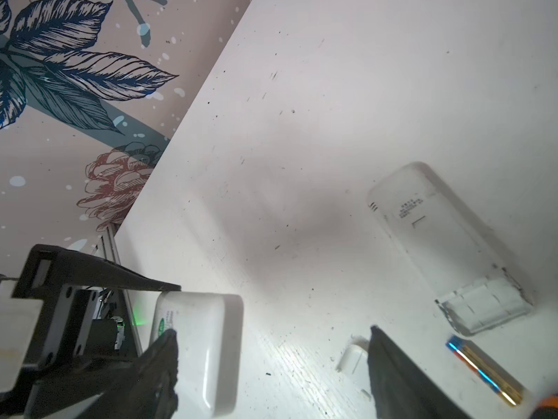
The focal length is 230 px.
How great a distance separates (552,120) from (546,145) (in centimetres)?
2.0

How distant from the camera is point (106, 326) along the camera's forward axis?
411 mm

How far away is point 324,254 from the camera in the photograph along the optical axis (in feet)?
0.854

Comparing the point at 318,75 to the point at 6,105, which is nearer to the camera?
the point at 318,75

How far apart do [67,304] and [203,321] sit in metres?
0.110

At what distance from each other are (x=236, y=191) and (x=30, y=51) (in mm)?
461

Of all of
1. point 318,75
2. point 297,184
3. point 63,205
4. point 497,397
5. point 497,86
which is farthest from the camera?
point 63,205

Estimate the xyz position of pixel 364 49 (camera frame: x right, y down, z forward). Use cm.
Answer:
(11.3, -19.8, 31.1)

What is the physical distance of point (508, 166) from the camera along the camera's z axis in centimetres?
19.4

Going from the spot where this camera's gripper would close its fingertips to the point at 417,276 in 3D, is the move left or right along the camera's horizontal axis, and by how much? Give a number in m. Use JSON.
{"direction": "right", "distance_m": 0.123}

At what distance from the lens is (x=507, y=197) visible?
189mm

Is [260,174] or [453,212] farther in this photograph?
[260,174]

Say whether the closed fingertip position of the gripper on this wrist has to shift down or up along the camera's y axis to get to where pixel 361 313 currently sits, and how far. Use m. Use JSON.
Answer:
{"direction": "down", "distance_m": 0.041}

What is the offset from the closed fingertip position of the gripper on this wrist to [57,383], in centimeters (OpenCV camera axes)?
(-13.9, 5.5, 5.3)

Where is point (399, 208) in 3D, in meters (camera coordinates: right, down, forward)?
(0.108, -0.001, 0.215)

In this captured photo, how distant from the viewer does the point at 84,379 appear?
0.513ft

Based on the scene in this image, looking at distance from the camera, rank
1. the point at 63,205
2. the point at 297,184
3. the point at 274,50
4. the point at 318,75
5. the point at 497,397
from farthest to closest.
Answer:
1. the point at 63,205
2. the point at 274,50
3. the point at 318,75
4. the point at 297,184
5. the point at 497,397

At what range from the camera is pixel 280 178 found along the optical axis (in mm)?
329

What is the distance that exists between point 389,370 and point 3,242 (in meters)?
0.795

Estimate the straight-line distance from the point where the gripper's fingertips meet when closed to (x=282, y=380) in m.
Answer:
0.192

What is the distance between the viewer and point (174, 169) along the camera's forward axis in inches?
20.30

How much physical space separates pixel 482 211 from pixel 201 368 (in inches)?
9.19

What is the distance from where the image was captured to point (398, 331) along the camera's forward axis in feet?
0.669

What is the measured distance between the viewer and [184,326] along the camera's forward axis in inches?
6.25

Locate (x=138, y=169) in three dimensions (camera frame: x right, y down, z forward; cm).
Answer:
(-37.8, -10.0, 61.9)

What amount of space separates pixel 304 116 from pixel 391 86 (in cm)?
11.4

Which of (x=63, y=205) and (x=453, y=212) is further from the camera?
(x=63, y=205)
